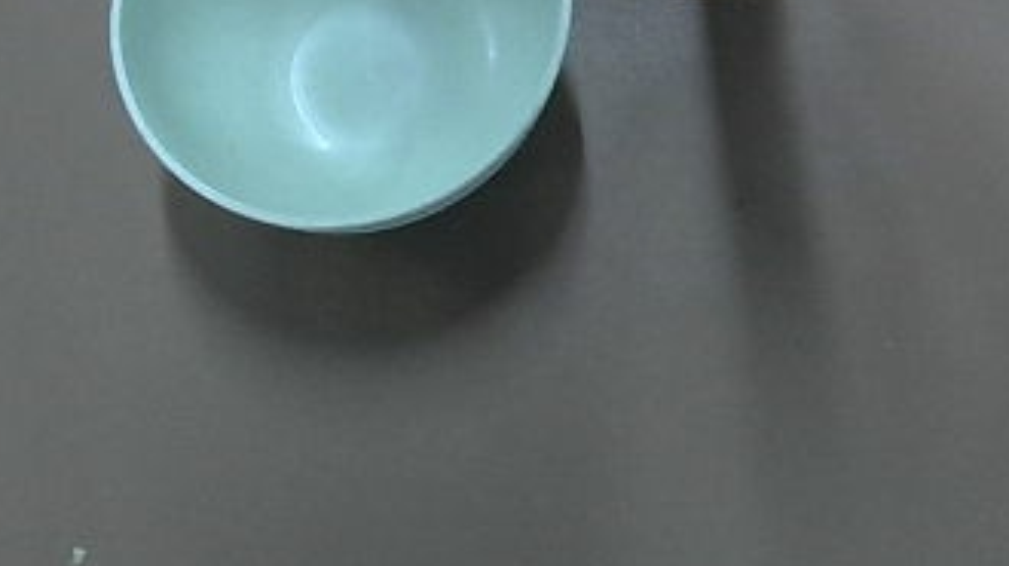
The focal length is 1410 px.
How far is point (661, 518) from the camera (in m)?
0.42
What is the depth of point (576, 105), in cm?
45.2
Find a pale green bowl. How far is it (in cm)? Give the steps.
Location: (340, 16)
Edges: (111, 15), (570, 15)
Apparent size = 570 - 111 = 459 px
Physical size: about 13.4 cm
Distance = focal length * physical size / apparent size = 1410 * 13.4 / 459 = 41.2 cm
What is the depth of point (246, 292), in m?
0.45
